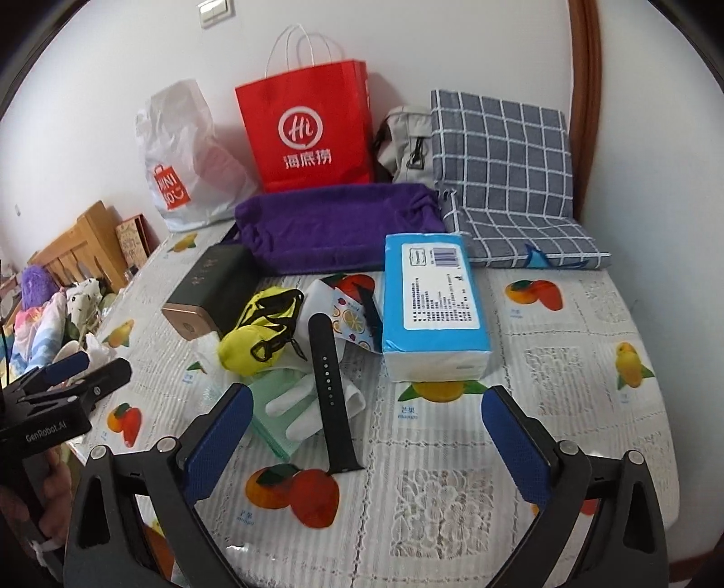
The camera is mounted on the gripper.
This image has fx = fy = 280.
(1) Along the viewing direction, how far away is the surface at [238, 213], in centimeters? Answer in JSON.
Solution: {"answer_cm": 44.9}
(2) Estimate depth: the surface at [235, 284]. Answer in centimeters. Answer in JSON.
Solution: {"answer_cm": 31.1}
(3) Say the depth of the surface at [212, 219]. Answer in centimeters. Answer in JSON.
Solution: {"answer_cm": 49.6}
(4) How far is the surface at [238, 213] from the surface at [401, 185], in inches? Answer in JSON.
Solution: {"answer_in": 11.9}
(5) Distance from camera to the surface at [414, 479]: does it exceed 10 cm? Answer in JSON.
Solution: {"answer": true}
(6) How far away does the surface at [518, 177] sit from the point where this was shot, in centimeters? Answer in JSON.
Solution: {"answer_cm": 38.2}
